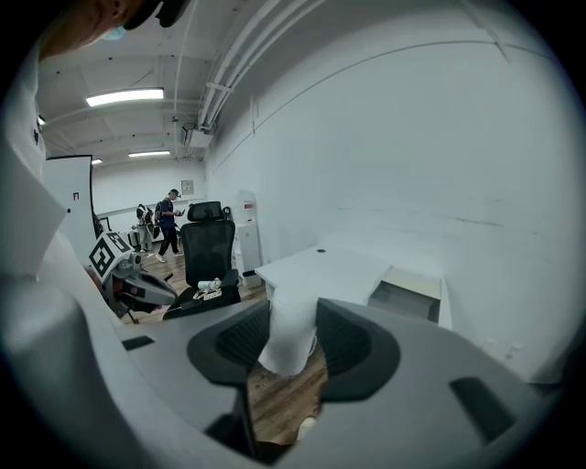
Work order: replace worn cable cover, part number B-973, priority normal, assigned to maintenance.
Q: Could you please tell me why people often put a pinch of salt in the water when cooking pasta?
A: Salting the water seasons the pasta as it cooks.
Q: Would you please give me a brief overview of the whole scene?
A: This is a wide-angle view of a bright indoor workspace with white walls and ceiling lights. A black office chair stands near a white desk, and a person in a cap and dark clothes is in the background. Part of another person's head shows at the top left, and dark gripper parts fill the foreground.
Q: I want the one farther from the camera, the spot at (x=348, y=148) or the spot at (x=208, y=116).
A: the spot at (x=208, y=116)
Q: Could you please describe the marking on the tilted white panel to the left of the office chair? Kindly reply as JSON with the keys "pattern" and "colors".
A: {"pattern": "blocky square marker", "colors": ["black", "white"]}
Q: Could you tell me how far apart the spot at (x=348, y=148) and the point at pixel (x=407, y=296) really are (centimetres)?
A: 88 cm
Q: The point at pixel (x=407, y=296) is how far from the camera (centimetres)?
A: 40 cm
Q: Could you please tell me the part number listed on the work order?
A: B-973
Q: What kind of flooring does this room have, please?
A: Wood-look plank flooring
